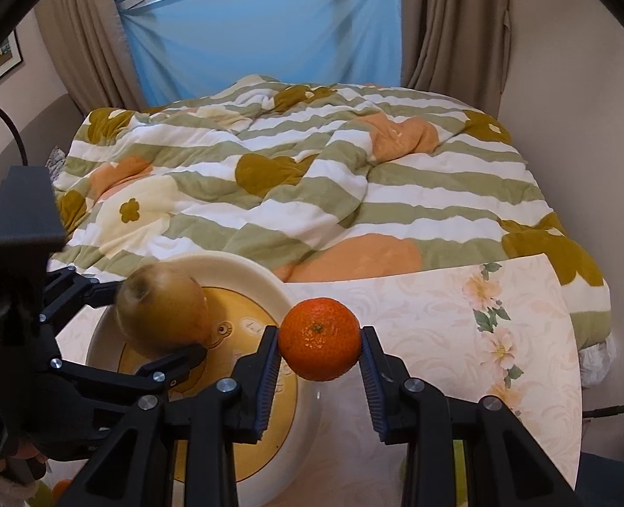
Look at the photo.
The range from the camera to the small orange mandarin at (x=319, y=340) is 0.101 m.
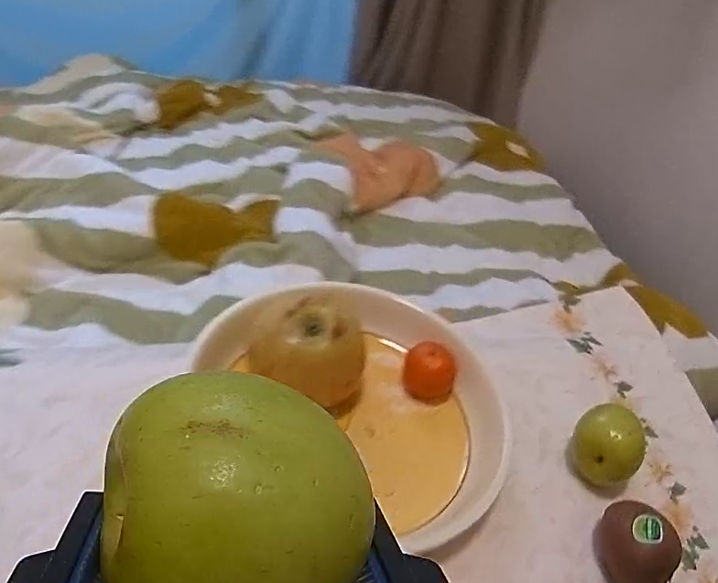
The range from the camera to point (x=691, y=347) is 0.645 m.
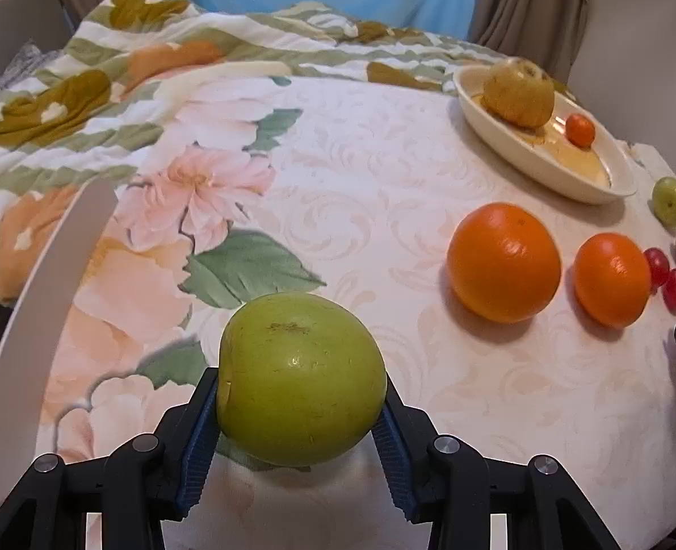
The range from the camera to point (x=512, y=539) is 0.056 m.
